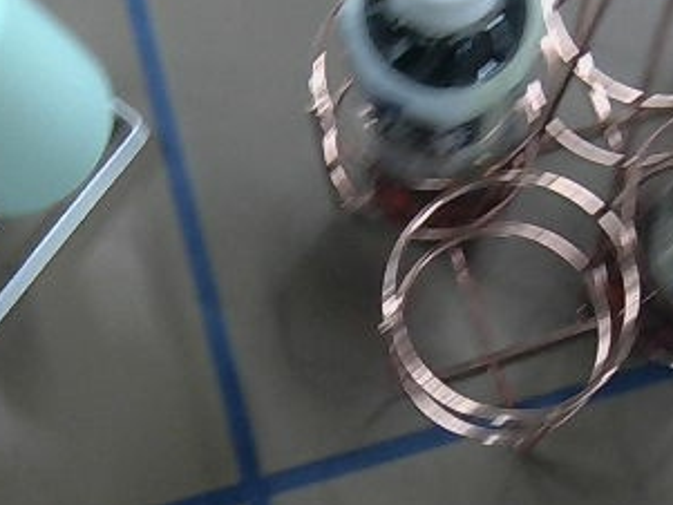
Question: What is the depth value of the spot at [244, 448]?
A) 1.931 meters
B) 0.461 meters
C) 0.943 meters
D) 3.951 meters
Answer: B

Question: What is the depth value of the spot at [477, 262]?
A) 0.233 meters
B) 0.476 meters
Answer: B

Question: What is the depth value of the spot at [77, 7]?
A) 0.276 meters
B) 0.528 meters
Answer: B

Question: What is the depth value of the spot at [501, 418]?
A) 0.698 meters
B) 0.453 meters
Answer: B

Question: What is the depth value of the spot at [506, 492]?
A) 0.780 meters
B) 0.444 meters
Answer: B

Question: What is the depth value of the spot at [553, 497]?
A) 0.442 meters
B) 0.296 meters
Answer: A

